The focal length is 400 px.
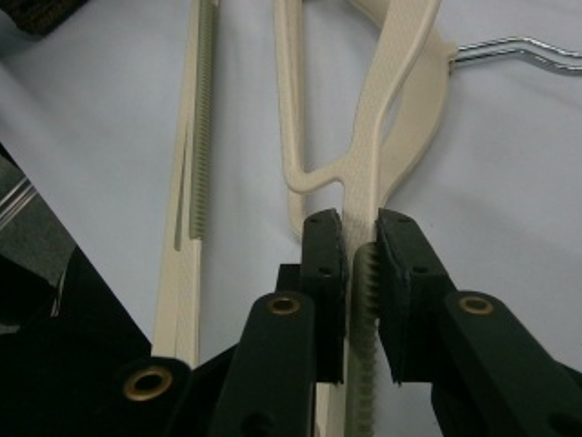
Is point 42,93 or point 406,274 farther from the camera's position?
point 42,93

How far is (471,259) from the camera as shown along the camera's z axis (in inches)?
5.44

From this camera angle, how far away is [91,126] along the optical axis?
0.233 m

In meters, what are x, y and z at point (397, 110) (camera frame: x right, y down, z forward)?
(0.047, -0.047, 0.169)

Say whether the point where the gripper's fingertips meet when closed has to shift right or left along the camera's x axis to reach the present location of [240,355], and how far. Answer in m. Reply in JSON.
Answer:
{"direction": "left", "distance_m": 0.025}

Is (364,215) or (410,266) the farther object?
(364,215)

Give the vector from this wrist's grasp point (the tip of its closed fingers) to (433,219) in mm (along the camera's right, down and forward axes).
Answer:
(37, -6, 37)

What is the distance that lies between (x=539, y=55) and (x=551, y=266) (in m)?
0.093

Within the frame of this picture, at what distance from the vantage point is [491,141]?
152 mm

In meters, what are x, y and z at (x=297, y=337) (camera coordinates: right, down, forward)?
(0.001, 0.018, 0.061)

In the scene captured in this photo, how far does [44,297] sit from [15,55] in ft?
0.916

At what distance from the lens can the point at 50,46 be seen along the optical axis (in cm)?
28.0

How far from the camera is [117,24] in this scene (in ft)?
0.869

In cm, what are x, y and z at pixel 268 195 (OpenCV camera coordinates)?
(-1.0, -1.0, 17.7)

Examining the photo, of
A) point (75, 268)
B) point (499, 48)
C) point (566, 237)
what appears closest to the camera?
point (566, 237)

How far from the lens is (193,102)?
0.679ft

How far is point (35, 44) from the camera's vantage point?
0.286 m

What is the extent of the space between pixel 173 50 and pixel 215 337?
17.0 centimetres

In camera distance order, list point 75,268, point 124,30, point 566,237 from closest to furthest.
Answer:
1. point 566,237
2. point 124,30
3. point 75,268

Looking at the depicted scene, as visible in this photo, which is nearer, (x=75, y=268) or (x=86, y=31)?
(x=86, y=31)

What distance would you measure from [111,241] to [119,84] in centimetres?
10.1

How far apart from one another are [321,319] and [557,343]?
9.4 cm

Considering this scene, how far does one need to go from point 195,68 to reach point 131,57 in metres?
0.056

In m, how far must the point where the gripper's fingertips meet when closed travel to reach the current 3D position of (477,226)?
0.060

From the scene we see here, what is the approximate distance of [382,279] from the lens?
85mm

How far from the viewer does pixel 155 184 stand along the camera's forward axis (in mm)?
201

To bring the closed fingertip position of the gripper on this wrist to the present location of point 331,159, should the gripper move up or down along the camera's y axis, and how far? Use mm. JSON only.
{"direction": "up", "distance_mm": 32}
